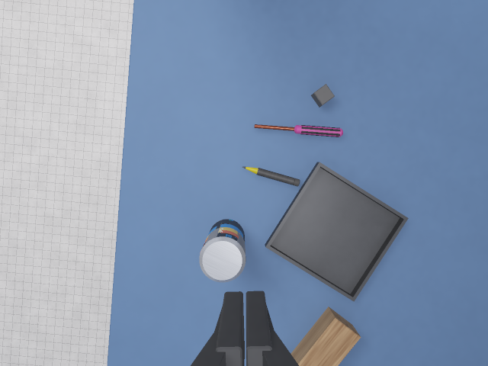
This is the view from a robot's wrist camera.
in-hand camera vertical offset from the tool axis to the block near (326, 341):
down: 0.199 metres
pre-approach end effector alignment for the screwdriver:
right: 0.090 metres, up: 0.101 metres
gripper-frame up/down to the marker:
up: 0.035 metres
fingertip plane to the tray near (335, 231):
0.385 metres
planar fingertip move to the block near (322, 95):
right: 0.109 metres, up: 0.149 metres
hand lateral shift for the point at (371, 203):
right: 0.189 metres
pre-approach end effector alignment for the point at (218, 52):
left: 0.040 metres, up: 0.214 metres
the can distance from lens:
0.392 metres
